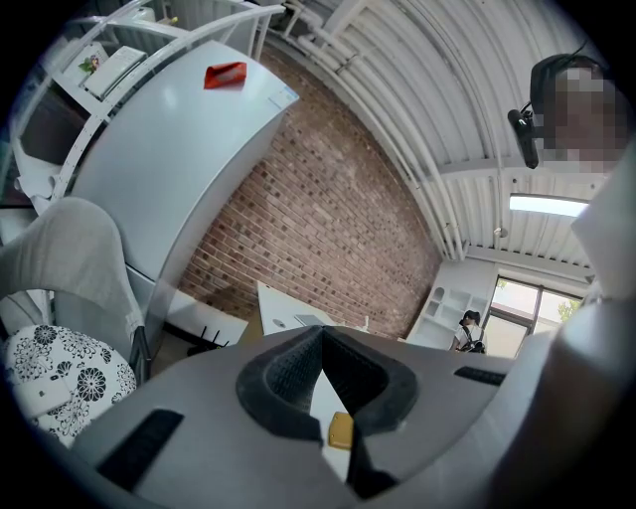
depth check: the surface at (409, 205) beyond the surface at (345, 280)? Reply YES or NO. YES.
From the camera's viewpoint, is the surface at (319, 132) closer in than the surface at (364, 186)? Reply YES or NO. YES.
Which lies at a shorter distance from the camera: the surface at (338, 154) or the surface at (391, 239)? The surface at (338, 154).
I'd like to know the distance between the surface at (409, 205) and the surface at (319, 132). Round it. 1.5 m.
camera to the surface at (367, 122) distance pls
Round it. 1.3 m.
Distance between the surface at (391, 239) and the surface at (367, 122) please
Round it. 1.4 m.
